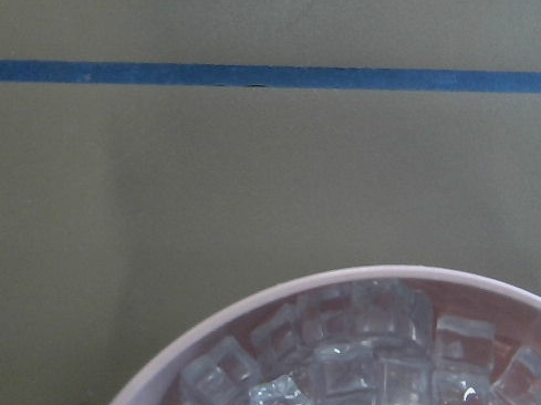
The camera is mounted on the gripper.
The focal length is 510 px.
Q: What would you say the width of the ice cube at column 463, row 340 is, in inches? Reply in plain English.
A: The estimated width of the ice cube at column 463, row 340 is 0.9 in.
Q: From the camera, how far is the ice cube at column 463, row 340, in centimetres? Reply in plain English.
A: The depth of the ice cube at column 463, row 340 is 19.7 cm.
